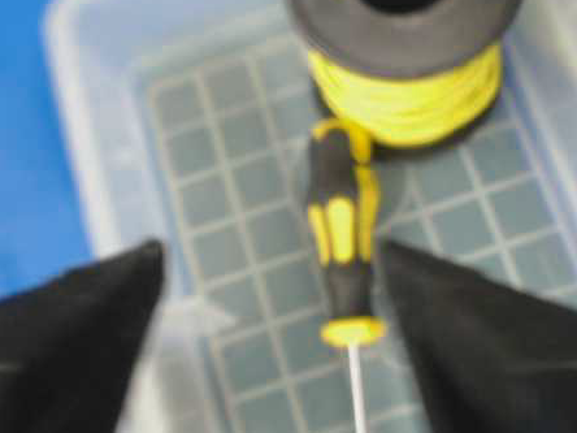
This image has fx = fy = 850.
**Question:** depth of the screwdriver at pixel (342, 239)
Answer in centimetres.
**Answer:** 31.3

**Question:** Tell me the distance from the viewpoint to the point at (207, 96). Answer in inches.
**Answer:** 14.3

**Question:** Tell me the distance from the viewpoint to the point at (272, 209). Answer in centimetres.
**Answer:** 34.6

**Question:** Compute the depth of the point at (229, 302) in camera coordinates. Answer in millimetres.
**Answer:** 339

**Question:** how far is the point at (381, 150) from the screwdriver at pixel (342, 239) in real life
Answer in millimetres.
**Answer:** 43

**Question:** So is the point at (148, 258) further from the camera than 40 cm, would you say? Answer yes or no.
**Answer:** No

